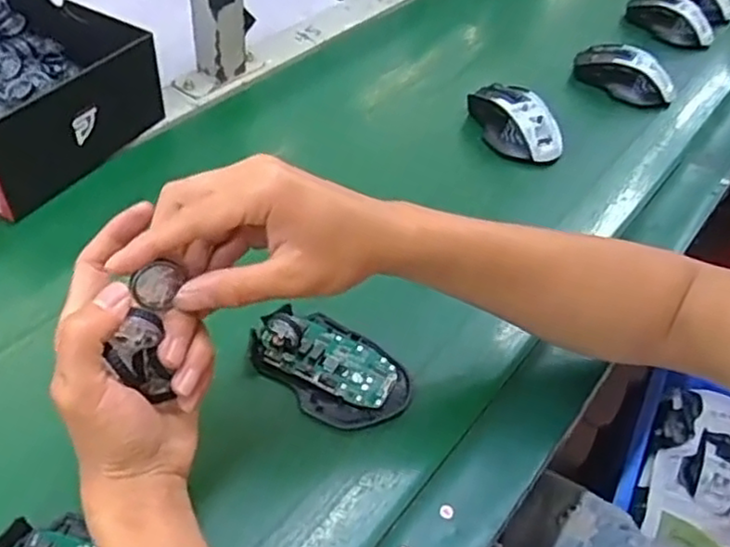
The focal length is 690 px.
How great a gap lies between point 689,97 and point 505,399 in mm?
487

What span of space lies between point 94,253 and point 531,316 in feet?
0.85

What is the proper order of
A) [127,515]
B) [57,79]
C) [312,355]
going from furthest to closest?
[57,79]
[312,355]
[127,515]

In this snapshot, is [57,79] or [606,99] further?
[606,99]

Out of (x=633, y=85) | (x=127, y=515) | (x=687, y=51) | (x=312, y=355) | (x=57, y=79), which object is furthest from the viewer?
(x=687, y=51)

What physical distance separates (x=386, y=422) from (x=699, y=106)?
0.56 meters

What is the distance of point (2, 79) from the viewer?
0.63m

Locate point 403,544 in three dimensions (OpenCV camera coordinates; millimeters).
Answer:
(23, 160, 404)

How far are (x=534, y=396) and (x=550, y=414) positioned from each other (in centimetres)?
2.1

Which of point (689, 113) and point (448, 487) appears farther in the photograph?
point (689, 113)

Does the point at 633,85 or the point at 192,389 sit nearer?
the point at 192,389

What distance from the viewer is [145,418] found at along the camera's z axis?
33.3cm

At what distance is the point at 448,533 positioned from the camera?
1.347 ft

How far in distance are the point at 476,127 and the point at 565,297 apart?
1.111ft

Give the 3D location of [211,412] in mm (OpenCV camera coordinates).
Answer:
(-103, 92, 457)

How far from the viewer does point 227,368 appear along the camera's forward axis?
1.546ft

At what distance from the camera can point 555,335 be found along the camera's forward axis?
0.44 metres

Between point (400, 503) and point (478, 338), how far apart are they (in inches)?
5.41

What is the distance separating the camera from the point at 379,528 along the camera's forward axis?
16.07 inches

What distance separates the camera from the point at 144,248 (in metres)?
0.33

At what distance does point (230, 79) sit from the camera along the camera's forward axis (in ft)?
2.33

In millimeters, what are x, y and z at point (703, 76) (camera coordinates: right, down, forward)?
(404, -235, 818)

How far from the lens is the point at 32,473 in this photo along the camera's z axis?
441 millimetres
